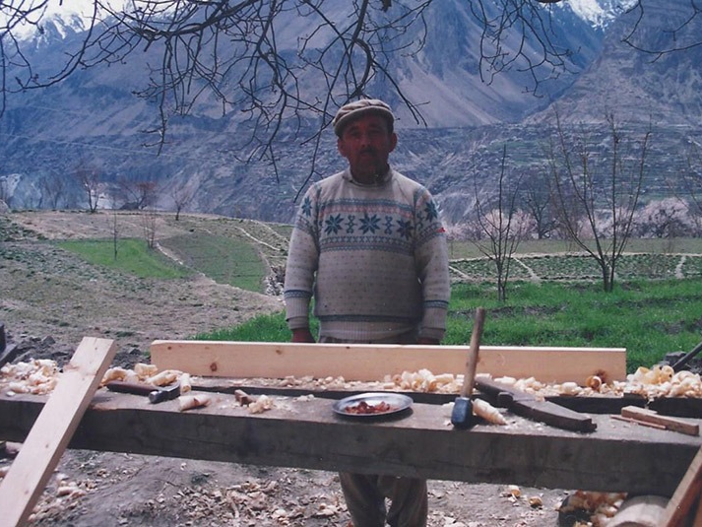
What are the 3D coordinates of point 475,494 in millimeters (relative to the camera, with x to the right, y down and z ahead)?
(785, 1457, 4317)

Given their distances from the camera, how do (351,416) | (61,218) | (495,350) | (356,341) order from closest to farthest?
(351,416)
(495,350)
(356,341)
(61,218)

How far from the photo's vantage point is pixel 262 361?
2.81 metres

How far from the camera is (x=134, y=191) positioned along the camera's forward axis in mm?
67703

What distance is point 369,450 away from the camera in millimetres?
1934

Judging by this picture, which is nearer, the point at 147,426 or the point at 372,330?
the point at 147,426

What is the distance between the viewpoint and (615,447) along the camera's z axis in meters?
1.77

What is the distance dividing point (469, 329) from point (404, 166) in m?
63.3

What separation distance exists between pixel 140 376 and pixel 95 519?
1746 millimetres

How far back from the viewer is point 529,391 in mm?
2301

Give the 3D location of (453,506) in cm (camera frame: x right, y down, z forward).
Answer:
(62, 147, 413)

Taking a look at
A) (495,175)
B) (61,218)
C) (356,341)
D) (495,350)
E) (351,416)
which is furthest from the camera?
(495,175)

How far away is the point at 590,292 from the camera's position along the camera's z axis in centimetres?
1537

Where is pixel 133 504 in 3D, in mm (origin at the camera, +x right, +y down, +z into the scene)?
(-1282, 1421, 4028)

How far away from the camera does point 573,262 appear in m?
23.5

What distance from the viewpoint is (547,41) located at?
4531 mm

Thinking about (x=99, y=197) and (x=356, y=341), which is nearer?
(x=356, y=341)

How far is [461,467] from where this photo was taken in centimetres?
187

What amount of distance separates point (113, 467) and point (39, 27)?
2923 mm

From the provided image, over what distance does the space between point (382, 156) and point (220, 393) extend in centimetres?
141

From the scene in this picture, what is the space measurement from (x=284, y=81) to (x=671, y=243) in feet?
72.5

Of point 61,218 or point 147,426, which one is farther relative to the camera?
point 61,218

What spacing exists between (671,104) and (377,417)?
249 ft
